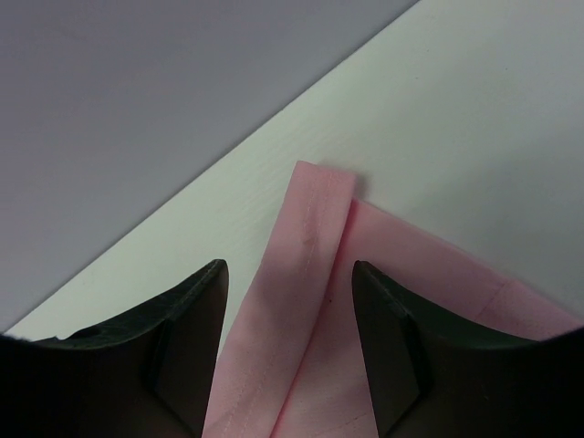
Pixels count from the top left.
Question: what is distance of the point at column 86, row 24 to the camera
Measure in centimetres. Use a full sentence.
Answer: The z-distance from the camera to the point at column 86, row 24 is 10.8 cm.

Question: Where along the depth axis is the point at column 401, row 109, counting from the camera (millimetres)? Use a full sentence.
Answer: The depth of the point at column 401, row 109 is 154 mm.

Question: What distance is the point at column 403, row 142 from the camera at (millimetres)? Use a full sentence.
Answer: Relative to the camera, the point at column 403, row 142 sits at a depth of 151 mm.

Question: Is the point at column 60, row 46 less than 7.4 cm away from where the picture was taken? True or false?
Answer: false

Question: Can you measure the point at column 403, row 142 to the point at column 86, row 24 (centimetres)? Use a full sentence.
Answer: The Euclidean distance from the point at column 403, row 142 to the point at column 86, row 24 measures 12.1 cm.

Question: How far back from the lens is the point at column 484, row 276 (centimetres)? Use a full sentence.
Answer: Looking through the camera, the point at column 484, row 276 is about 13.0 cm away.

